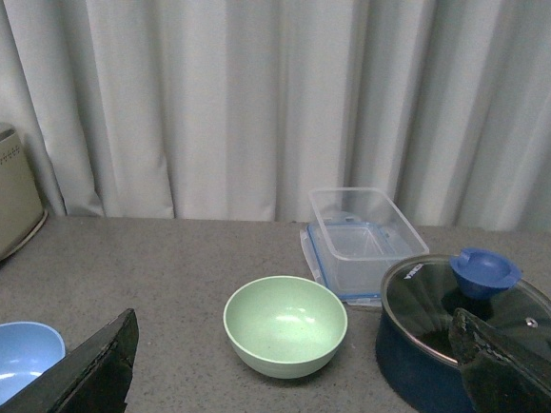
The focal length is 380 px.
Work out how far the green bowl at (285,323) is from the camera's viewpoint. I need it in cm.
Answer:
46.0 centimetres
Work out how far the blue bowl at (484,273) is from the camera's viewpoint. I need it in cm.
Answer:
34.4 centimetres
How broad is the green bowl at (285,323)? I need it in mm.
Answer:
128 millimetres
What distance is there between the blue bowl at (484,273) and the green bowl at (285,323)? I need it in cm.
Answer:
22.0 centimetres
